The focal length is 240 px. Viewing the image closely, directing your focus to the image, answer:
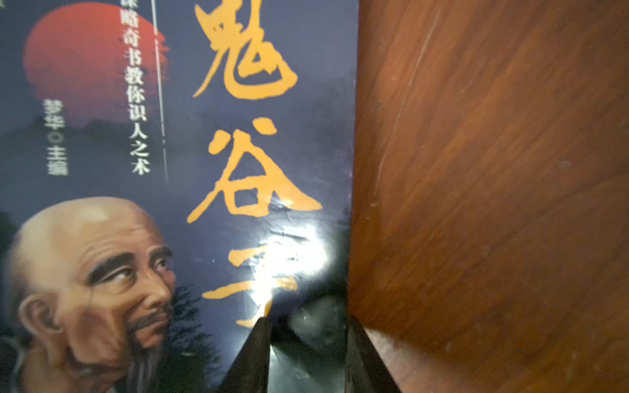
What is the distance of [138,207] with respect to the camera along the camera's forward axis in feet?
0.304

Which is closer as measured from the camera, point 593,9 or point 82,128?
point 593,9

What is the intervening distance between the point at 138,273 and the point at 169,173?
0.135ft

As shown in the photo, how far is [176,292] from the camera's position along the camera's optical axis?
0.316ft

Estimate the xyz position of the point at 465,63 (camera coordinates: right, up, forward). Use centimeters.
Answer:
(4.7, 3.9, 7.4)

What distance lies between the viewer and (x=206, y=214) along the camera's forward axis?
91mm

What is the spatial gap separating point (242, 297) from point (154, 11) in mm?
100

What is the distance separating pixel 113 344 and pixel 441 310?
0.436 ft

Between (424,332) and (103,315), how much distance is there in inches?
5.11

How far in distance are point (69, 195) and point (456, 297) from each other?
0.499 feet

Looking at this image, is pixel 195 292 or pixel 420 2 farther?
pixel 195 292

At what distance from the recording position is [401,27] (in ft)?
0.251

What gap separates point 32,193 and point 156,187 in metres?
0.052

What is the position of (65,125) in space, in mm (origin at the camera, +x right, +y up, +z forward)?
(-94, 25, 89)

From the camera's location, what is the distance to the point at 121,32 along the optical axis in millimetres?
83

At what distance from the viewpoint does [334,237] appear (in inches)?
3.42

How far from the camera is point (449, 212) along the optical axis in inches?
3.25

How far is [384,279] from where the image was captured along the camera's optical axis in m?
0.092

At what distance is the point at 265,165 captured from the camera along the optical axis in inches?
3.37

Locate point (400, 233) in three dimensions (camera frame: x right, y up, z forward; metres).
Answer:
(0.032, -0.013, 0.088)

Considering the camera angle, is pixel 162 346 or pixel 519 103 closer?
pixel 519 103
